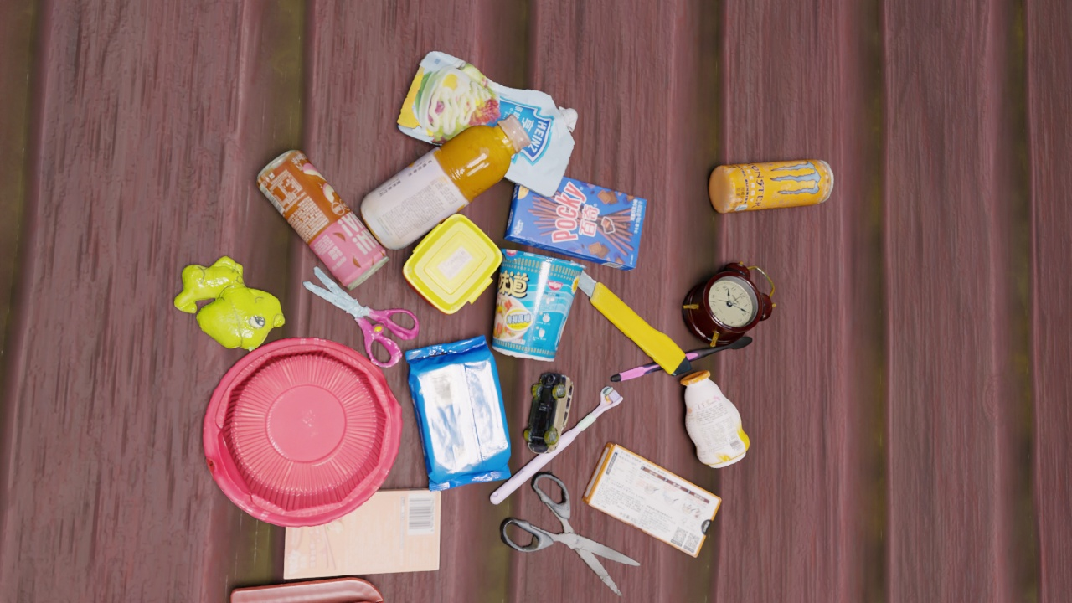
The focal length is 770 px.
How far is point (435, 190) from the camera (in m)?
0.769
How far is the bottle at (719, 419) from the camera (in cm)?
89.9
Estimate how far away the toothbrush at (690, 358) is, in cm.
92.5
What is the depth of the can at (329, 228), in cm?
79.2
